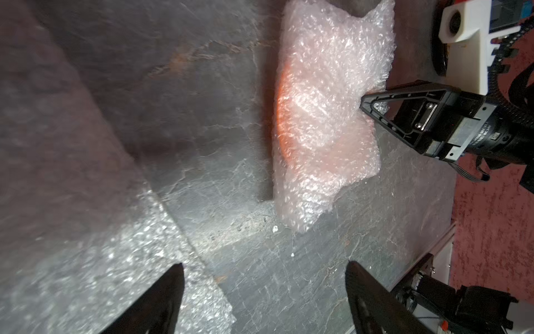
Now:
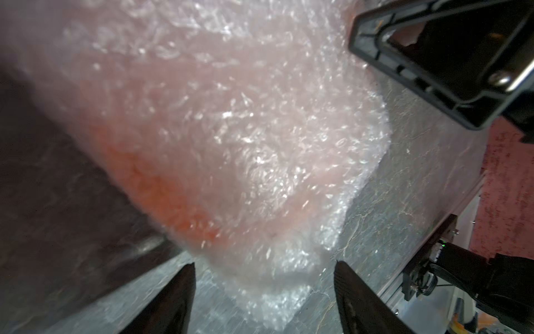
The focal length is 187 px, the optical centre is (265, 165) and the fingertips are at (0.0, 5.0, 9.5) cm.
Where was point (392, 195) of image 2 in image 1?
[382, 224]
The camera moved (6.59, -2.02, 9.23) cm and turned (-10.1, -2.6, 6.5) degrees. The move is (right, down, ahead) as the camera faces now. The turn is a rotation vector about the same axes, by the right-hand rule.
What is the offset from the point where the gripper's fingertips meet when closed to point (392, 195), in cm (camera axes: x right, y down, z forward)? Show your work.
Same point in image 1: (382, 224)
Lens distortion: small, but non-square pixels can throw off triangulation
Depth ≈ 23.4 cm
Right of the camera ≈ 15.9 cm
Down from the camera ≈ 3.5 cm
Offset = (right, down, depth) - fingertips = (15.9, 3.5, 23.4) - (0.0, 5.0, 9.5) = (15.9, -1.5, 13.9) cm
Would closing now pinch that exact spot? no
